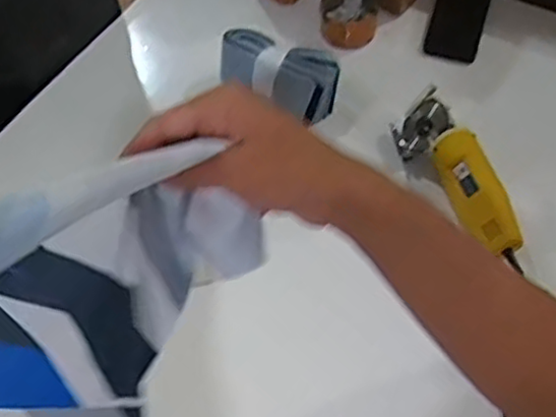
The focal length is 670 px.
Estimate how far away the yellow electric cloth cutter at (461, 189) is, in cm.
83.6
